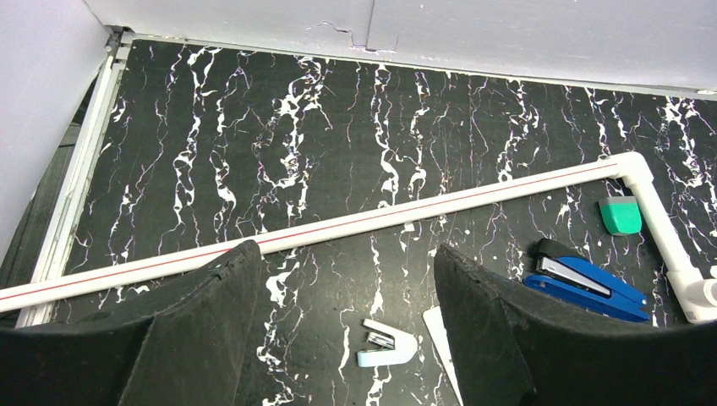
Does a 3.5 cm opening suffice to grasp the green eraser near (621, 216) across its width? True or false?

False

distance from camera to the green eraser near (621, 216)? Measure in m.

Roughly 0.491 m.

